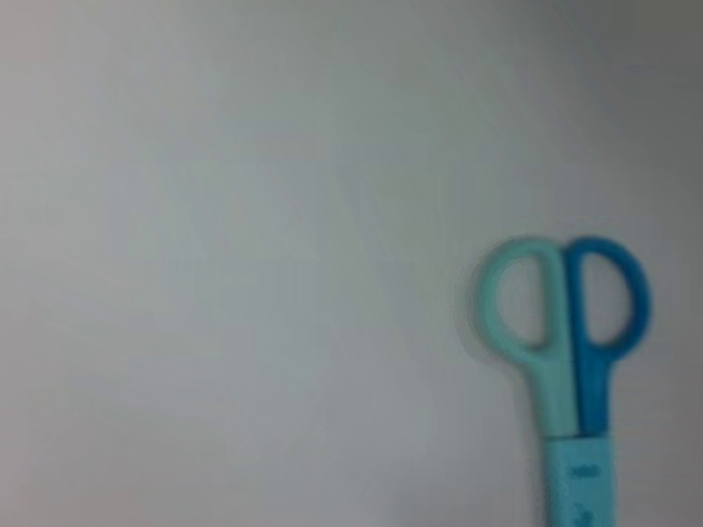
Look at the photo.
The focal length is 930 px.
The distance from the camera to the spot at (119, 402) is twenty-three centimetres.
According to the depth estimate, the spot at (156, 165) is twenty-four centimetres from the camera.
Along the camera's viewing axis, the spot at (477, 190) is twenty-six centimetres out.
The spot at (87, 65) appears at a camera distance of twenty-three centimetres.
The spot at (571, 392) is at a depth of twenty-six centimetres.
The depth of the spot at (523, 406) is twenty-six centimetres.
